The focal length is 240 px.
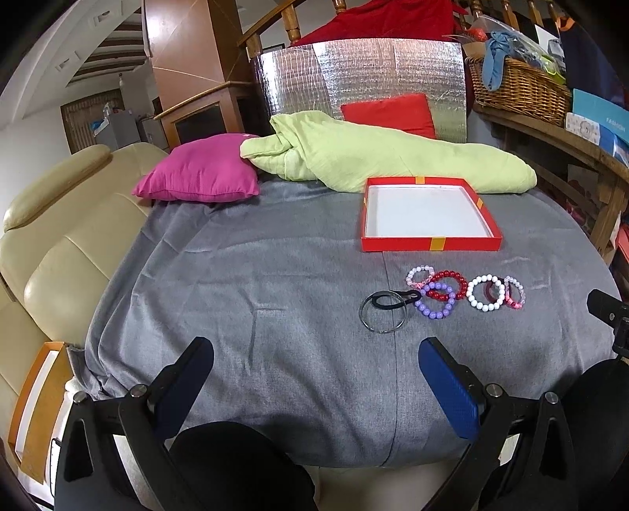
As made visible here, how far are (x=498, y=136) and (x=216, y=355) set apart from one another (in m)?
1.470

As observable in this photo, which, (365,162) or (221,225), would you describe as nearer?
(365,162)

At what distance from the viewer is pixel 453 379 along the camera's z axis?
0.072 m

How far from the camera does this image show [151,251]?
554mm

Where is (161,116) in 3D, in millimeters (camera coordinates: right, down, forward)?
(-749, -751, 829)

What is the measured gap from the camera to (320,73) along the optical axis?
84.6 centimetres

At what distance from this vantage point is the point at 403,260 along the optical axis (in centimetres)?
37.9

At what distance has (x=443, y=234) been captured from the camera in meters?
0.401

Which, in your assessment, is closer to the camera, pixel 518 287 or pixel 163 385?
pixel 163 385

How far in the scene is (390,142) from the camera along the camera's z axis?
53.9 cm

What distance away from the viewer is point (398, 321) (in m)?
0.297

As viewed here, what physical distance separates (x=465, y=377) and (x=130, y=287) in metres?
0.650

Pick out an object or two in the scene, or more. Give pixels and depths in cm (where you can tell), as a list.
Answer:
- beige sofa [59,251]
- red box [430,243]: 37.5 cm
- magenta pillow [200,177]: 60.4 cm
- red bead bracelet [451,282]
- lime-green blanket [377,157]: 55.0 cm
- white bead bracelet [487,293]

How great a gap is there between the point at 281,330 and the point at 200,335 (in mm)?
137

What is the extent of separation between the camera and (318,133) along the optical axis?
0.578 metres

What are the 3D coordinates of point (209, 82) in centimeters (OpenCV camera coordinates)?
(-45.4, -81.5, 74.1)

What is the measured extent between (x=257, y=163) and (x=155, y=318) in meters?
0.488

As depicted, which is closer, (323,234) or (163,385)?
(163,385)
